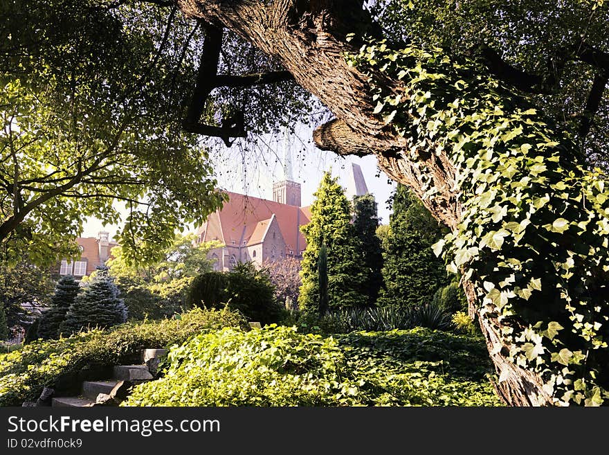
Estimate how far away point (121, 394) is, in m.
4.391
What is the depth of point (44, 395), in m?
5.141
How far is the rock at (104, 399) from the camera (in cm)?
423.0
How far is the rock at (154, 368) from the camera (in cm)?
525.4
